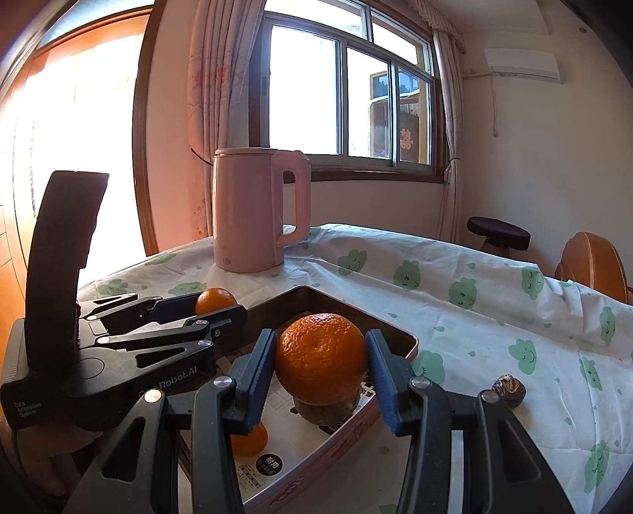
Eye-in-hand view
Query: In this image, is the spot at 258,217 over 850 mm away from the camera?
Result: No.
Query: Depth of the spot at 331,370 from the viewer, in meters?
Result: Roughly 0.095 m.
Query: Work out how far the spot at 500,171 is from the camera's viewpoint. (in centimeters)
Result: Roughly 169.5 cm.
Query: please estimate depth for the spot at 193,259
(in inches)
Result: Roughly 17.2 in.
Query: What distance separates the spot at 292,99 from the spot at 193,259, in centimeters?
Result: Roughly 115.2 cm.
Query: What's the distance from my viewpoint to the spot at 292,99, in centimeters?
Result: Roughly 110.0 cm.
